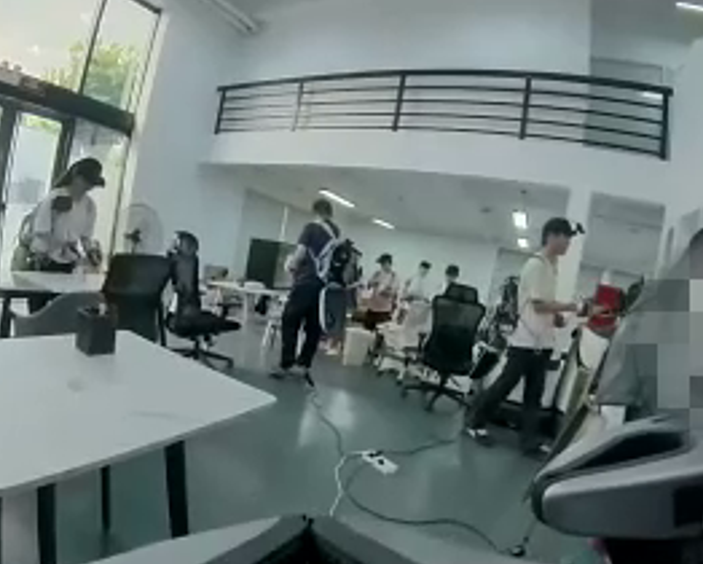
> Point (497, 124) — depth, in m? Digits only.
4.55
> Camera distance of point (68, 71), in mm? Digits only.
4254
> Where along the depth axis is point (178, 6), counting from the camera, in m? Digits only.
5.21
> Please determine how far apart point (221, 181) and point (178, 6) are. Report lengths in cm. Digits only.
287
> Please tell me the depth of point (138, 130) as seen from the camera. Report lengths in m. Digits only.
5.16
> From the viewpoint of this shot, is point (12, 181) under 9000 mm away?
Yes.
